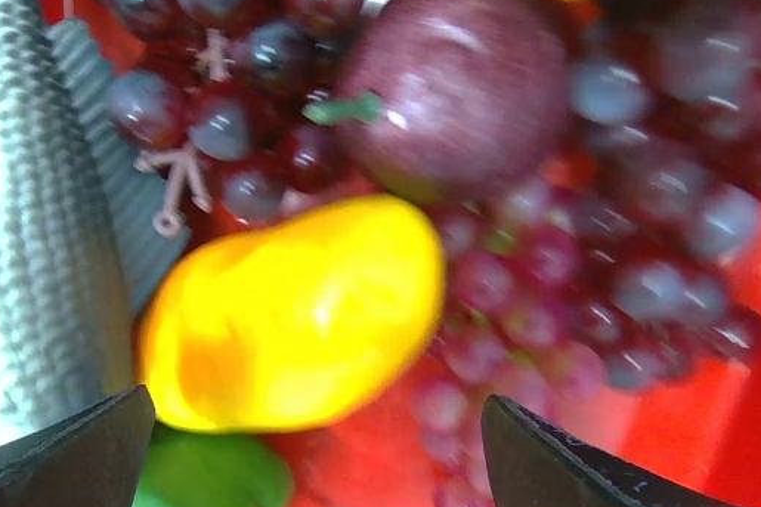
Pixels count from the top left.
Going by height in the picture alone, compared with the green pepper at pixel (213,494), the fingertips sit higher.
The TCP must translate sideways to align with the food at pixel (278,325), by 0.9 centimetres left.
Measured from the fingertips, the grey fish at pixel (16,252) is 8.1 centimetres away.
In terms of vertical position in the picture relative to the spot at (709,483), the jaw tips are further up.
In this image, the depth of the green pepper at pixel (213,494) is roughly 18.2 centimetres.
